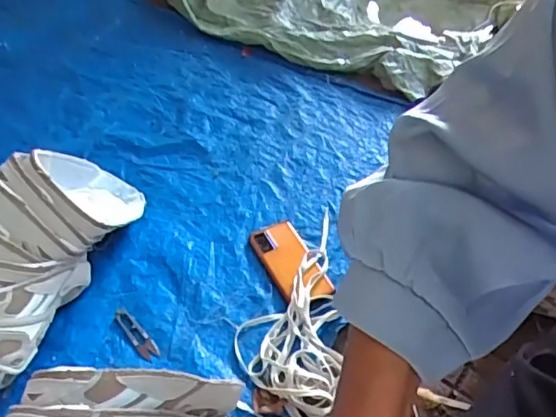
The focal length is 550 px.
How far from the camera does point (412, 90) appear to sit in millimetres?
1170

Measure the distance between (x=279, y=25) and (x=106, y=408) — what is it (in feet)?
3.210

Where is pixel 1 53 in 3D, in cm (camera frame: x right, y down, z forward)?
(-62.8, -35.3, 125.0)

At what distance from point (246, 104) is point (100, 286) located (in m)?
0.516

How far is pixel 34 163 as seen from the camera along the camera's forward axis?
0.768 metres

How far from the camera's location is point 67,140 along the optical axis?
1078 millimetres

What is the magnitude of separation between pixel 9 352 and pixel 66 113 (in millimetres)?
592

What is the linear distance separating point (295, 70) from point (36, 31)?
612 millimetres

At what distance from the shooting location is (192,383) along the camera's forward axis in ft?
1.968

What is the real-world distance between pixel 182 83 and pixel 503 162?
3.407 ft

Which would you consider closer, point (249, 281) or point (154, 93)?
point (249, 281)

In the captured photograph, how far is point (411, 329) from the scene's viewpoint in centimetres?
28.1

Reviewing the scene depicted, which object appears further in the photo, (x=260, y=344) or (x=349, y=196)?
(x=260, y=344)

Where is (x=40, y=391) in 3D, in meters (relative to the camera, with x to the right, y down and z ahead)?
(-0.249, 0.191, 0.576)

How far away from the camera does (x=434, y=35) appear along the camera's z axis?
51.87 inches

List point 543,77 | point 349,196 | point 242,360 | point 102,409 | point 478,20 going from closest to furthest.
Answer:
1. point 543,77
2. point 349,196
3. point 102,409
4. point 242,360
5. point 478,20

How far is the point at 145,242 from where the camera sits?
0.902m

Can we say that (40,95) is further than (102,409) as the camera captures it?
Yes

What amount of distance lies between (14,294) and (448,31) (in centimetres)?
110.4

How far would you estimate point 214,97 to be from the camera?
3.858ft

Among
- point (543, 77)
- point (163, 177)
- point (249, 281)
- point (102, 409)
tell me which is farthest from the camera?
point (163, 177)

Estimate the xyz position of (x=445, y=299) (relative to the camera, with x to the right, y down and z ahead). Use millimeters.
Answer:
(89, 49, 294)

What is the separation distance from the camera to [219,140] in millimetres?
1078
